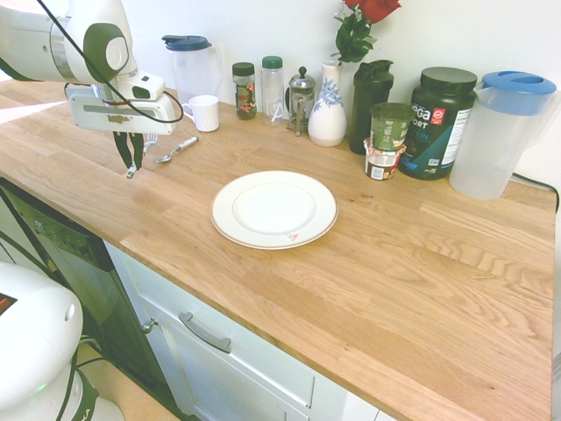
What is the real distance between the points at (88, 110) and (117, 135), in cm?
6.8
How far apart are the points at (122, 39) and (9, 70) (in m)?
0.171
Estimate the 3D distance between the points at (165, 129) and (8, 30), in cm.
27.3
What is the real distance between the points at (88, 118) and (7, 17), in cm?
22.0
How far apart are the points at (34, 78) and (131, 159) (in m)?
0.246
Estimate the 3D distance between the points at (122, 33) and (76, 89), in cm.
18.5
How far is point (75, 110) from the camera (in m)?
0.681
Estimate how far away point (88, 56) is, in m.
0.506
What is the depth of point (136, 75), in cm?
65.0
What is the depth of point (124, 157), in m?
0.753
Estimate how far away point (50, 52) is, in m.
0.501
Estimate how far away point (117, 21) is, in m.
0.573
